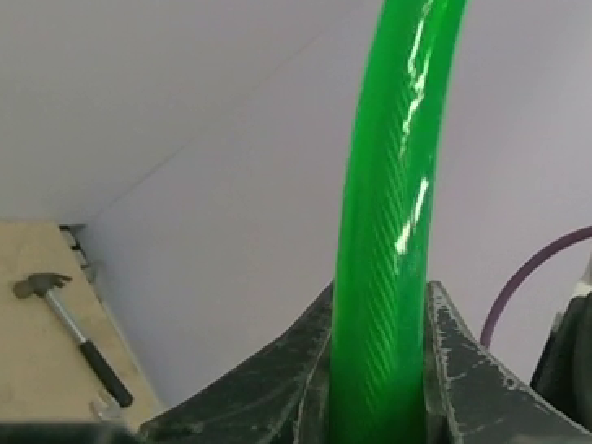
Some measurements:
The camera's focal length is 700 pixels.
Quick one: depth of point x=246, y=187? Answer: The camera is 85 centimetres from point x=246, y=187.
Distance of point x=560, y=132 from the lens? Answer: That's 70 centimetres.
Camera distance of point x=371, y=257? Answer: It's about 10 centimetres away.
